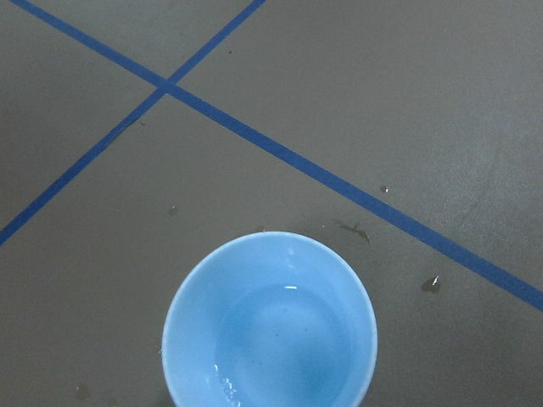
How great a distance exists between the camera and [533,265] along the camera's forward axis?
0.22 metres

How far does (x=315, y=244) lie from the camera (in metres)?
0.15

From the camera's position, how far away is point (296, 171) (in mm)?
266

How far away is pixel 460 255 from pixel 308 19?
0.23m

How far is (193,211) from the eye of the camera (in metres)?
0.26

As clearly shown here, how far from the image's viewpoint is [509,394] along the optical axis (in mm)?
192

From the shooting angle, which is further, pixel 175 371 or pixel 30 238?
pixel 30 238

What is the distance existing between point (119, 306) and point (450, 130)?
0.801 ft

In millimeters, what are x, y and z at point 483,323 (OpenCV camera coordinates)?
(113, 65, 208)

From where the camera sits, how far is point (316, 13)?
33.8cm

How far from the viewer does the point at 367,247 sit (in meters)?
0.23

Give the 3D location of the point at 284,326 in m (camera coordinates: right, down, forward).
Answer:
(0.007, 0.067, 0.211)

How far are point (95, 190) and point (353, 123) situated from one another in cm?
19.0

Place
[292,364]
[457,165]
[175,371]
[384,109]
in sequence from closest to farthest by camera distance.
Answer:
1. [175,371]
2. [292,364]
3. [457,165]
4. [384,109]

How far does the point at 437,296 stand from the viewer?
0.713 ft

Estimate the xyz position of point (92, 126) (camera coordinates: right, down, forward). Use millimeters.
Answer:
(-141, -59, 308)

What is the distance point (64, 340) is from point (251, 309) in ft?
0.38

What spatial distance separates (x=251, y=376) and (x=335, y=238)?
0.09m

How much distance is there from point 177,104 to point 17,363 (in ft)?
0.67

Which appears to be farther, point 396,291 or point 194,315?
point 396,291

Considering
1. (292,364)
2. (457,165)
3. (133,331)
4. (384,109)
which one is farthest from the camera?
(384,109)

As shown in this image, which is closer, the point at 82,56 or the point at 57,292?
the point at 57,292

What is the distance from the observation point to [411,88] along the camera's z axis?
287 mm
